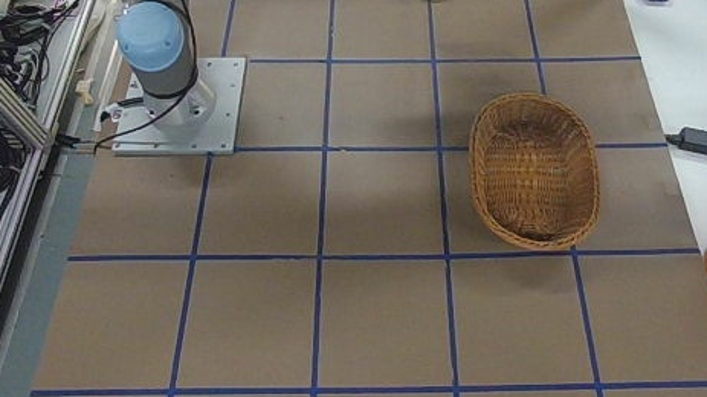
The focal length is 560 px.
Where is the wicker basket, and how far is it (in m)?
(535, 170), 1.132 m
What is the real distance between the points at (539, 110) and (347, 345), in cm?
60.6
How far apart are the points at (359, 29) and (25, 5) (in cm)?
172.5
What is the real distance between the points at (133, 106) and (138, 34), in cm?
23.7
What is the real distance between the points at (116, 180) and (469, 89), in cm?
77.2
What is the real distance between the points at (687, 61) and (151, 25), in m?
1.23
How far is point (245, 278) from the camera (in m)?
1.05
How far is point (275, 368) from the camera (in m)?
0.96
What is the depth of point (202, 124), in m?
1.20
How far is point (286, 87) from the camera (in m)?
1.26
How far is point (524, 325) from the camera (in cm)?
100.0
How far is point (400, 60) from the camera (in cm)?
130.1
